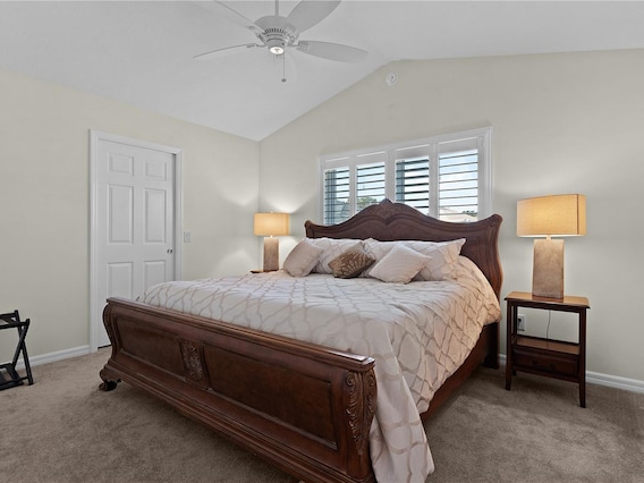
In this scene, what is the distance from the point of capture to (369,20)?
2996 millimetres

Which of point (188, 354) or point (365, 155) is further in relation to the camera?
point (365, 155)

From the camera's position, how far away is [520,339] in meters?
2.77

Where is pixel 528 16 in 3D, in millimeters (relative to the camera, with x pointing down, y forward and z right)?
(-1609, 2522, 1482)

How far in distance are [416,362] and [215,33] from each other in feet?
10.2

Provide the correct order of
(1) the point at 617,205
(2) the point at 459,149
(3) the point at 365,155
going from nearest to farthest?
(1) the point at 617,205, (2) the point at 459,149, (3) the point at 365,155

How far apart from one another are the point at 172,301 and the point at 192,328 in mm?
446

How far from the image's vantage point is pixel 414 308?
1.86 metres

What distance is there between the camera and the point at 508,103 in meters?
3.17

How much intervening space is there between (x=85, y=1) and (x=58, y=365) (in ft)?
9.72

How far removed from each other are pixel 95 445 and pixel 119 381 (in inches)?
29.9

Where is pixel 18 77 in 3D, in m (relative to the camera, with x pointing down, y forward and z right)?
(-1.40, 3.19, -2.58)

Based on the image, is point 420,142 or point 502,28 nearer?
point 502,28

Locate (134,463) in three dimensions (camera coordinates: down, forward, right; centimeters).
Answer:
(111, 184, -93)

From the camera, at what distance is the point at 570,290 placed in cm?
286

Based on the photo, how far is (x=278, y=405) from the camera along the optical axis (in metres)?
1.67

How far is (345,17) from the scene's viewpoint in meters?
2.97

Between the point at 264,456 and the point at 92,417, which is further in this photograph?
the point at 92,417

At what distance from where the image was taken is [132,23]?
116 inches

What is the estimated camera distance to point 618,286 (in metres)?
2.67

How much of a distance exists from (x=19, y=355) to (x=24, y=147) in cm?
179

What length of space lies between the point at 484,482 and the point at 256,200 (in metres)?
4.40

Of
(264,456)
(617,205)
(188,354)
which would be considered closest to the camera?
(264,456)
